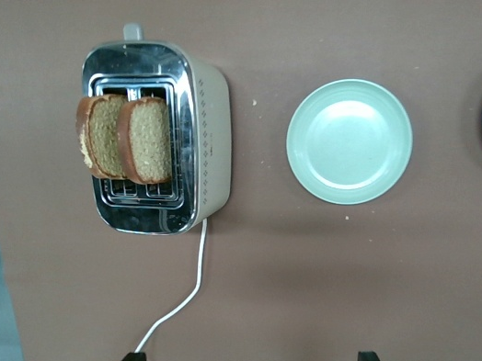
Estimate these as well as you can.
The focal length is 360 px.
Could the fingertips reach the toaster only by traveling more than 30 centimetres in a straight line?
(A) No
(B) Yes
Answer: B
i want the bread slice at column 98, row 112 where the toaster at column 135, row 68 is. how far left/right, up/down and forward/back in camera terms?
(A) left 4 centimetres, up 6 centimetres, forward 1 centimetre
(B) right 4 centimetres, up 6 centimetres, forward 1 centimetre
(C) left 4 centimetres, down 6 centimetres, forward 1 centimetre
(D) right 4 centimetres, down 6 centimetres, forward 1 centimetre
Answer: B
